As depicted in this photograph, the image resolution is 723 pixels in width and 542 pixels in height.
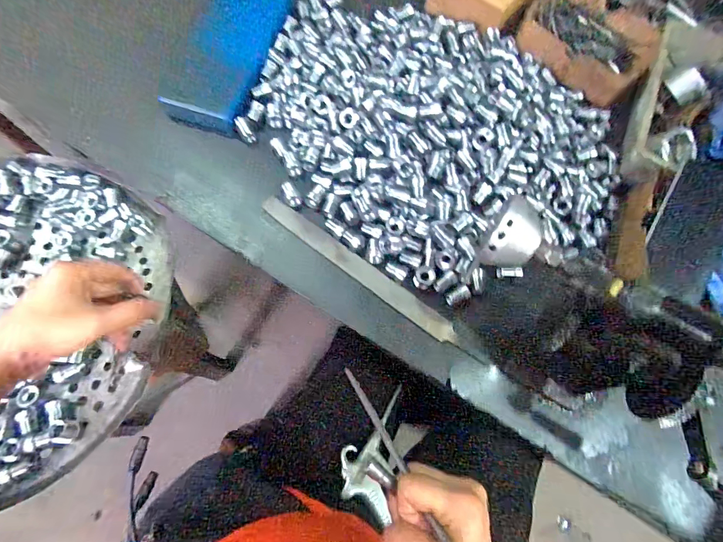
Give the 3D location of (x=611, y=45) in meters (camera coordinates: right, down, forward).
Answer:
(0.358, -0.323, 0.544)

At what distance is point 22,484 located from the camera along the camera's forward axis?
0.356 m

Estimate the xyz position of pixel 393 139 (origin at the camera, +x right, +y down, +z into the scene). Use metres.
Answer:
(0.036, -0.149, 0.431)

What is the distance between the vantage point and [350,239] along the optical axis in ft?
1.371

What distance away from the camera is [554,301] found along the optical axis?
1.406 ft

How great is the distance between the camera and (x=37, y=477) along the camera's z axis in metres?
0.361

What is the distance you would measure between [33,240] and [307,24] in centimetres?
44.9

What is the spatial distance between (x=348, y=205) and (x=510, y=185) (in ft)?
0.616

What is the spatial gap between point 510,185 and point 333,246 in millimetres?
215

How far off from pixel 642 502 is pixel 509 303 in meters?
0.230

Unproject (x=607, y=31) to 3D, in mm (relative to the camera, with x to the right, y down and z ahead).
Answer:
(353, -343, 544)

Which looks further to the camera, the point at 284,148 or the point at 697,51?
the point at 697,51

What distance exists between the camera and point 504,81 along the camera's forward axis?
1.604 ft

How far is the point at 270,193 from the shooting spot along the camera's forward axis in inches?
17.41

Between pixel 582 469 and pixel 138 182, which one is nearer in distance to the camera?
pixel 582 469

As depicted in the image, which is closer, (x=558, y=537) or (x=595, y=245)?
(x=595, y=245)

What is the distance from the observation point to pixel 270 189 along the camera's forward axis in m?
0.444

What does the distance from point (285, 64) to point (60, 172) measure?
1.031 feet

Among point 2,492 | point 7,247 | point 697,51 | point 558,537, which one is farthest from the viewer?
point 558,537

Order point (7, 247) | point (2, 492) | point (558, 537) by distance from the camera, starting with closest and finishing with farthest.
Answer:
point (2, 492)
point (7, 247)
point (558, 537)

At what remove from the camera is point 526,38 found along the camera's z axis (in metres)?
0.525

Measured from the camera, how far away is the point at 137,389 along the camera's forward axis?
1.270 feet

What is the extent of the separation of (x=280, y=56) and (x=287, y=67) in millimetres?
21
